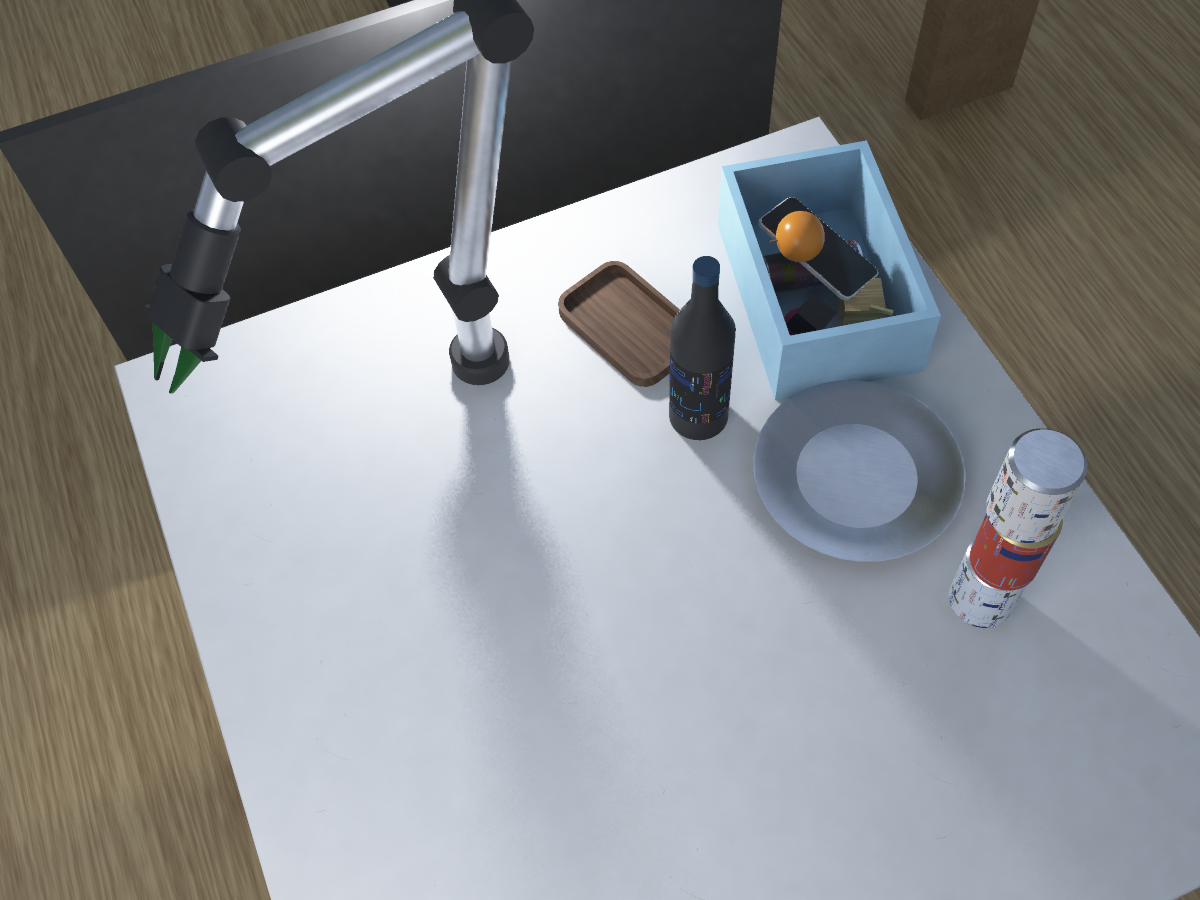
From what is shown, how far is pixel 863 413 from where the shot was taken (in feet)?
5.50

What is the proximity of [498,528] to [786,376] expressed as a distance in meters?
0.41

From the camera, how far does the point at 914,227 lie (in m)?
2.89

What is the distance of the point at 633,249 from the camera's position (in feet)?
6.03

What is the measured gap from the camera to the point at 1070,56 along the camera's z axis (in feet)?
10.31

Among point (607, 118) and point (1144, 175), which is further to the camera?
point (1144, 175)

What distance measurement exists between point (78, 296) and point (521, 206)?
1.29 meters

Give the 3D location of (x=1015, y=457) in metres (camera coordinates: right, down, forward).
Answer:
(0.399, 0.007, 1.266)

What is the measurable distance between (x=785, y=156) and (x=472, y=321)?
19.03 inches

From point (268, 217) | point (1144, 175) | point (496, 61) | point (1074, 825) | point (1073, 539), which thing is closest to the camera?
point (496, 61)

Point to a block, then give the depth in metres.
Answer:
(811, 316), 1.649 metres

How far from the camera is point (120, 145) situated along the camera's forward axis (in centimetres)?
167.8

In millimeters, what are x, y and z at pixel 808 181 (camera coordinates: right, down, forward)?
(284, -366, 1794)

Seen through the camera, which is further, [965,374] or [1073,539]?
[965,374]

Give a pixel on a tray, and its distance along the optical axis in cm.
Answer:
(622, 321), 177.1 cm

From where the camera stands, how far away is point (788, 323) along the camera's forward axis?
65.88 inches

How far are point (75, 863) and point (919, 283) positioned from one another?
1688mm

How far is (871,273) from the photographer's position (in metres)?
1.73

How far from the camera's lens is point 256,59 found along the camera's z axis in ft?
5.46
